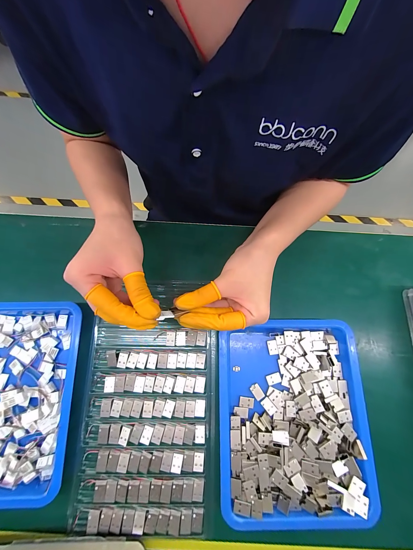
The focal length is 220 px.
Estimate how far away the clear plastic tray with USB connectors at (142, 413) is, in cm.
27.7
